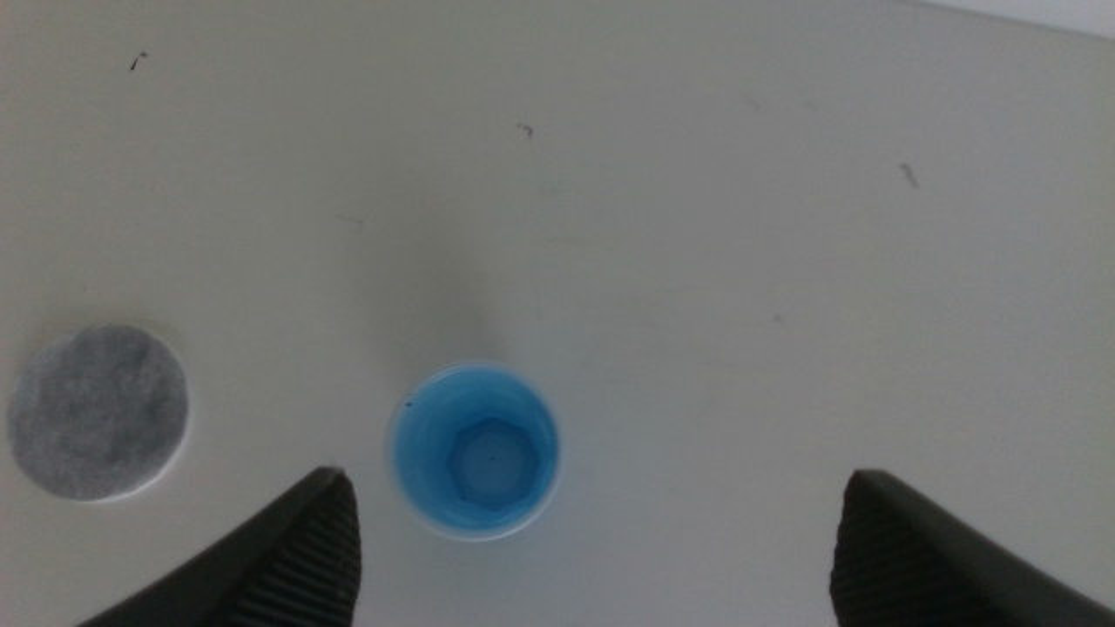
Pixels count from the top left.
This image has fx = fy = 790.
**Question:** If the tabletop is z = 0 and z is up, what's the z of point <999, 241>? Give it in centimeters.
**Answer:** Roughly 0.0 cm.

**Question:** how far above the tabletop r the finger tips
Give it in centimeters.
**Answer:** Roughly 27.8 cm.

